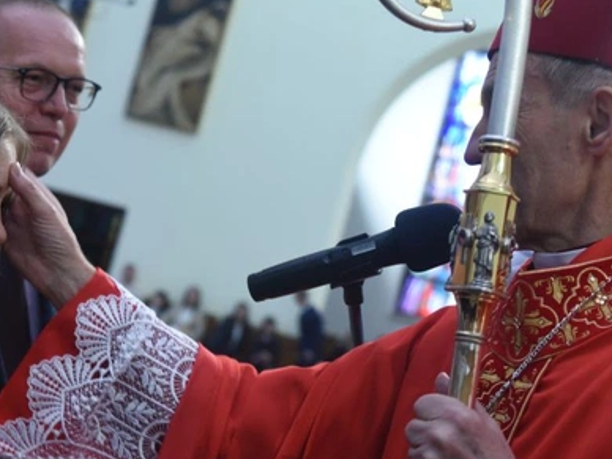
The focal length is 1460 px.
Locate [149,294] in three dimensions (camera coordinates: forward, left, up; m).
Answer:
(13.81, 1.49, -0.61)

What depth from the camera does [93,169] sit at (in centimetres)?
1378

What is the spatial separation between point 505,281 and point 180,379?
69 cm

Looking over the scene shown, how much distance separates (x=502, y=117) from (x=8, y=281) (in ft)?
3.92

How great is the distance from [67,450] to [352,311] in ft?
1.52

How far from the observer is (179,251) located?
45.4ft

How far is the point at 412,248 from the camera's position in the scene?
198 cm

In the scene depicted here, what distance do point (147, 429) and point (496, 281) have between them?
74 centimetres

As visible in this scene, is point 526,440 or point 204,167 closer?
point 526,440

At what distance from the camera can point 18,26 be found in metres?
2.73

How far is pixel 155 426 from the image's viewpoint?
2.15 meters

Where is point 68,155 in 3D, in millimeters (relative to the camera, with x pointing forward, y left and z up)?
(13697, 2249, 701)

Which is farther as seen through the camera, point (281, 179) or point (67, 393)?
point (281, 179)

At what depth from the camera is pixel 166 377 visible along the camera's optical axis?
7.06 feet

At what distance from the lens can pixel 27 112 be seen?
2674 mm

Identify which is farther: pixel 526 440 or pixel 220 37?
pixel 220 37

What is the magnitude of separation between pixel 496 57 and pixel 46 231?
705 millimetres

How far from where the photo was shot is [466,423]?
1607mm

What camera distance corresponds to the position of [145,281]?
13848 mm

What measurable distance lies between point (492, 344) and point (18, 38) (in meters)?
1.18

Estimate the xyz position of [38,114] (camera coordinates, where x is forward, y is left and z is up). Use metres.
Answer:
(2.69, 0.50, 0.21)
